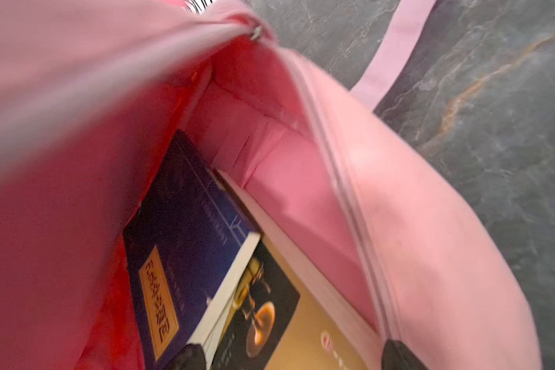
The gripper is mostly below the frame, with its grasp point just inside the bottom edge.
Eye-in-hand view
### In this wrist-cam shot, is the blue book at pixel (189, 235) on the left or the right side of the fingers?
Left

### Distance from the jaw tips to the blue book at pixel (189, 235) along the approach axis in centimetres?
9.1cm

